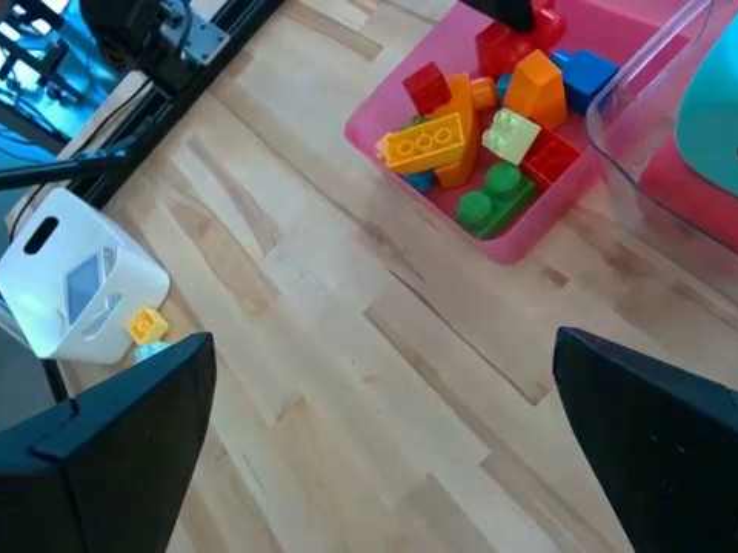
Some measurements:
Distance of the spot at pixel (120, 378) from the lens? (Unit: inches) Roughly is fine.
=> 3 in
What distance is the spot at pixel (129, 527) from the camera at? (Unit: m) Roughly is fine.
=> 0.07 m
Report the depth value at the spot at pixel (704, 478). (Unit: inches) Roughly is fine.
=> 3 in
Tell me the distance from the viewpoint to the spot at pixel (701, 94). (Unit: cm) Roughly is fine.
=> 24 cm
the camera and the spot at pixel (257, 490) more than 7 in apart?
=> Yep
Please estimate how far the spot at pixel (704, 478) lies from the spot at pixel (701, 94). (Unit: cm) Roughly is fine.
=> 22 cm
